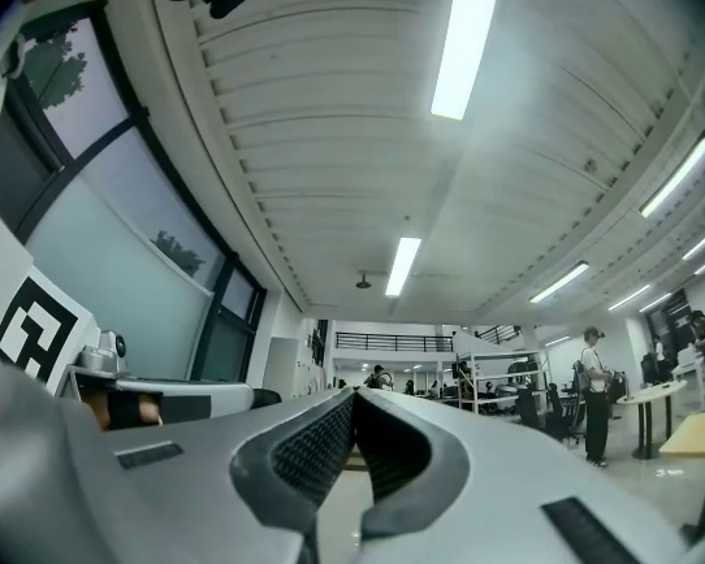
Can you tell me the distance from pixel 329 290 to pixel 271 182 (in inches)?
83.69

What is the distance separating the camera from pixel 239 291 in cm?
241.0

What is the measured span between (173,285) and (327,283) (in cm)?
220.2

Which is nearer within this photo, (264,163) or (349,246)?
(264,163)

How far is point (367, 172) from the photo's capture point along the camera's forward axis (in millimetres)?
1522

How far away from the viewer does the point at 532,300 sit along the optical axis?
247.9 cm

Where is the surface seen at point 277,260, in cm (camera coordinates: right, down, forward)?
(-99.5, -29.1, 253.6)

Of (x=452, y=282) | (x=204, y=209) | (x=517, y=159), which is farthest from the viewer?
(x=452, y=282)

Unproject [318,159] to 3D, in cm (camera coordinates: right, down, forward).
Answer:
(-27.9, -99.1, 144.5)

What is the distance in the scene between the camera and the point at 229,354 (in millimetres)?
2074

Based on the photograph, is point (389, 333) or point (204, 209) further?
point (389, 333)

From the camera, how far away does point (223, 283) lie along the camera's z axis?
189.1cm

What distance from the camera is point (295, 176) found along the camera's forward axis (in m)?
1.59

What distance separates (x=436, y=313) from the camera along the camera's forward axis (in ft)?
12.62

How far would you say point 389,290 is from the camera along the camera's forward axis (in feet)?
8.26

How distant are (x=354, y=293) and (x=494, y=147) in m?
2.82

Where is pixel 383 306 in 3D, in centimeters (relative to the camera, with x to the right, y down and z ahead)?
(60.5, 47.6, 384.3)

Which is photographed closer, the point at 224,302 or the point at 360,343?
the point at 224,302

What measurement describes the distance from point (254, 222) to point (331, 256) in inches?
41.14

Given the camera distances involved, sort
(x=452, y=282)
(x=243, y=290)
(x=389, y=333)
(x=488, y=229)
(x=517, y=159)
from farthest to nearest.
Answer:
(x=389, y=333) → (x=452, y=282) → (x=243, y=290) → (x=488, y=229) → (x=517, y=159)

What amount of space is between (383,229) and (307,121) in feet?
4.10

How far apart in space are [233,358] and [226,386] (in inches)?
102.21

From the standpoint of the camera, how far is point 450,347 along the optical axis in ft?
19.27
